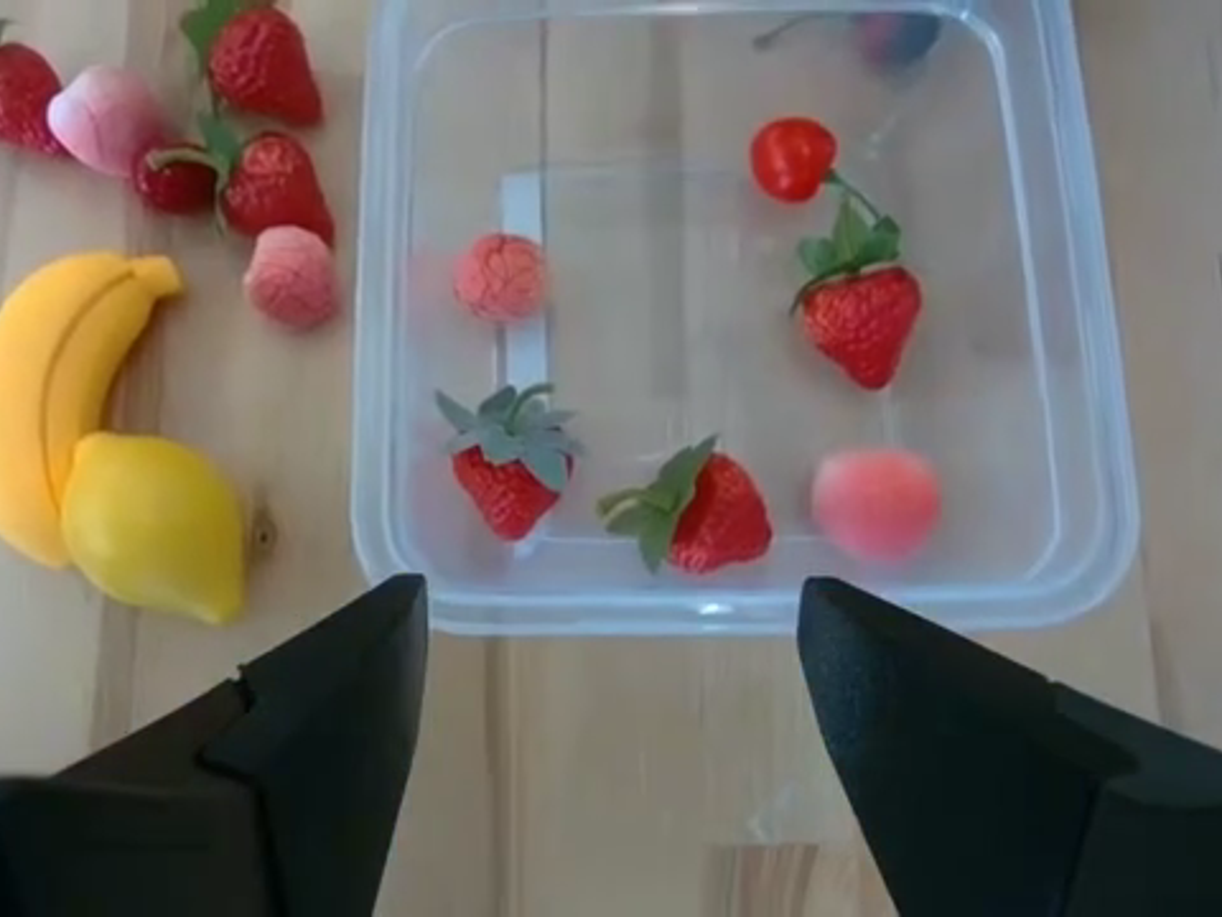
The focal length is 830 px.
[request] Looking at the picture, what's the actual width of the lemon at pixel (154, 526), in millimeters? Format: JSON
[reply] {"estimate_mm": 48}
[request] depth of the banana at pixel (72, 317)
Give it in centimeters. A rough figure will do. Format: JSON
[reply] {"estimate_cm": 24}
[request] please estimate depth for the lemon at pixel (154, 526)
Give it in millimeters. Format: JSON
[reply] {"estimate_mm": 216}
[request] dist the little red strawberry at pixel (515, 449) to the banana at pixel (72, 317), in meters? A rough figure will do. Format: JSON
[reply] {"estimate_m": 0.13}
